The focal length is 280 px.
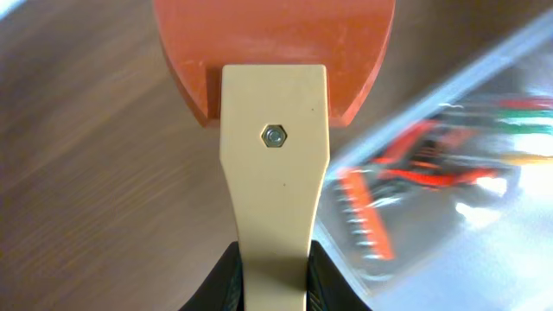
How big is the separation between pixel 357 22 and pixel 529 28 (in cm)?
34.8

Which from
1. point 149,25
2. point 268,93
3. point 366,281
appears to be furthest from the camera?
point 366,281

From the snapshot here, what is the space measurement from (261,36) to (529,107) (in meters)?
0.37

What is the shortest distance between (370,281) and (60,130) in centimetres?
38.6

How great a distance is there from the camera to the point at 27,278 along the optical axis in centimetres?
31.6

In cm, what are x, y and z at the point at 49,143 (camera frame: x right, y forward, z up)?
(-24.9, 30.3, 1.3)

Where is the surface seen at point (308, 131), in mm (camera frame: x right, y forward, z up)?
(9, 81, 7)

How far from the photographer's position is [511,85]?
0.31m

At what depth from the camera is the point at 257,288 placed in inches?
3.29

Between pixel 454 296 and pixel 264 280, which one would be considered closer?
pixel 264 280

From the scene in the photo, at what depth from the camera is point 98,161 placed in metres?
0.31

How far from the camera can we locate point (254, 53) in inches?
3.28

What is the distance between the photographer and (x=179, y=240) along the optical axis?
0.32 meters

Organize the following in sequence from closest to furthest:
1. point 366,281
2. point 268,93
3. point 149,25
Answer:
point 268,93, point 149,25, point 366,281

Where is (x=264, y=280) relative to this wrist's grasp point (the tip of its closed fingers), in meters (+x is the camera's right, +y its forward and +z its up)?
(-0.003, -0.012, -0.003)

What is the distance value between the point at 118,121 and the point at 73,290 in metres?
0.20

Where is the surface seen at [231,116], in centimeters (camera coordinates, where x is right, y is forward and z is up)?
(-1.3, 8.0, 1.1)

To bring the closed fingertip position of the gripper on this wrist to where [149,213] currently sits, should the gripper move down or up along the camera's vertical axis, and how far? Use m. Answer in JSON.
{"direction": "down", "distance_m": 0.031}

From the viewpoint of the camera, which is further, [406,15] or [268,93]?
[406,15]

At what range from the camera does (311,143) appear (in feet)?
0.27

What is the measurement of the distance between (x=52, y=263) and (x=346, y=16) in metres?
0.40

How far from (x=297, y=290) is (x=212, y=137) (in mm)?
245

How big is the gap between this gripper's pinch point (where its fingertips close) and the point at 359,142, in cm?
23.8

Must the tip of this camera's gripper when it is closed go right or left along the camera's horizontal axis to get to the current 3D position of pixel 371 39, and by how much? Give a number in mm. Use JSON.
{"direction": "right", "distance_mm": 29}

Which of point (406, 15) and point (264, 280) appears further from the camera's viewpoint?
point (406, 15)

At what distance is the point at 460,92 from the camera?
307 millimetres

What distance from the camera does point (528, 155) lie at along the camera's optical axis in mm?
316
